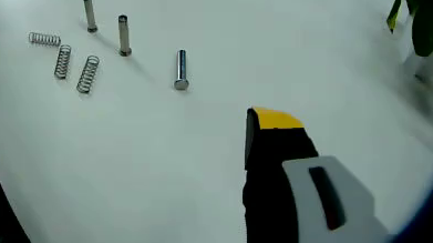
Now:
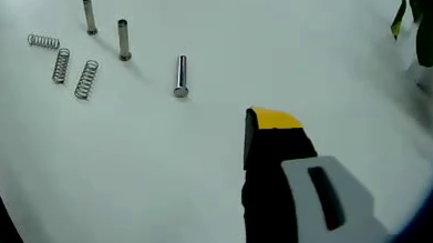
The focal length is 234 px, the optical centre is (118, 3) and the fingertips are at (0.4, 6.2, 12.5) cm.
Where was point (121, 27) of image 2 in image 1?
[121, 22]
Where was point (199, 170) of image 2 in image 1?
[202, 162]
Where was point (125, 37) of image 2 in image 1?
[126, 32]
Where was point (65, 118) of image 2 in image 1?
[66, 116]
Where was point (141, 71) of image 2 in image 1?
[141, 66]
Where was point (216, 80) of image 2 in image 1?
[215, 74]
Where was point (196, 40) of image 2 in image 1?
[195, 36]
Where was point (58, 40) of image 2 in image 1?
[59, 37]
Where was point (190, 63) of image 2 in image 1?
[189, 57]
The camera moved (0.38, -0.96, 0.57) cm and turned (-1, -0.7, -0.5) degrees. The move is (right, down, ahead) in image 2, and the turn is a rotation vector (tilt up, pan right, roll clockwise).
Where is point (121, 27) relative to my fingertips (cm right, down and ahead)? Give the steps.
Match in image 1: (121, 22)
Lens distortion: small
Without the rotation = (121, 22) rotated by (1, 0.7, 0.5) degrees = (124, 18)
Disparity in y = 18 − 27 = -9 px, too small to triangulate
Depth ≈ 27.9 cm
Right of the camera = (x − centre x) × depth / focal length = (121 − 118) × 27.9 / 234 = 0.4 cm
Down from the camera = (y − centre y) × depth / focal length = (27 − 3) × 27.9 / 234 = 2.9 cm
From the fingertips = (right, down, depth) − fingertips = (0.4, 2.9, 27.9) − (0.4, 6.2, 12.5) = (0.0, -3.3, 15.4) cm
Between the fingers? no
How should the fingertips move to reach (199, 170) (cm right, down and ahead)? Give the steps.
Match in image 1: (202, 162)
Lens distortion: too large to triangulate
Depth ≈ 16.9 cm
Right of the camera ≈ 7.7 cm
Down from the camera ≈ 15.7 cm
From the fingertips = (right, down, depth) − fingertips = (7.7, 15.7, 16.9) − (0.4, 6.2, 12.5) = (7.3, 9.5, 4.4) cm
Between the fingers? no
